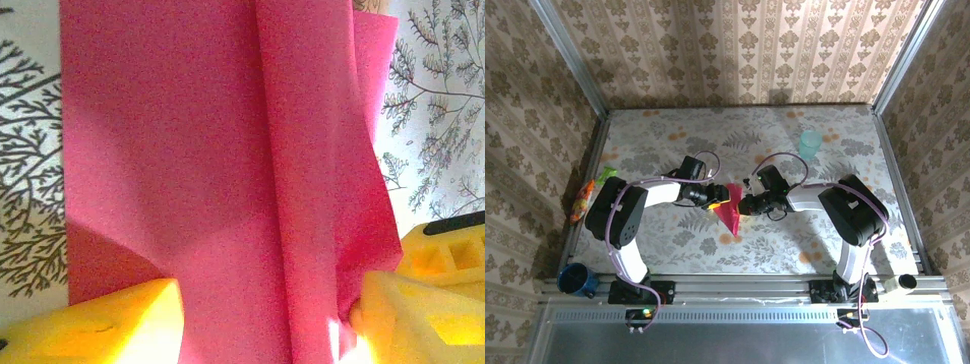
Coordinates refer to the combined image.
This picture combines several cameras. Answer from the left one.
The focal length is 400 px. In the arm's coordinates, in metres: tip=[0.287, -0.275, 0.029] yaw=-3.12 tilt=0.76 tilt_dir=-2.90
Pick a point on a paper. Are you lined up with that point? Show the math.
Paper: pixel (188, 148)
Where the gripper would land if it went straight down: (231, 268)
Gap right in the image ≈ -0.010 m
Gap up in the image ≈ 0.035 m
Image right, in the arm's axes = (cos(yaw), sin(yaw)) = (cos(-3.12), sin(-3.12)) = (-1.000, -0.022)
Image up, in the arm's axes = (-sin(yaw), cos(yaw)) = (0.022, -1.000)
Move = gap right * image right + gap up * image up = -0.010 * (-1.000, -0.022) + 0.035 * (0.022, -1.000) = (0.011, -0.035) m
Goal = tip + move = (0.287, -0.275) + (0.011, -0.035) = (0.298, -0.310) m
Length of the move = sqrt(0.011^2 + (-0.035)^2) = 0.037 m
Lined up (within 0.02 m)? 0.037 >= 0.02, so no
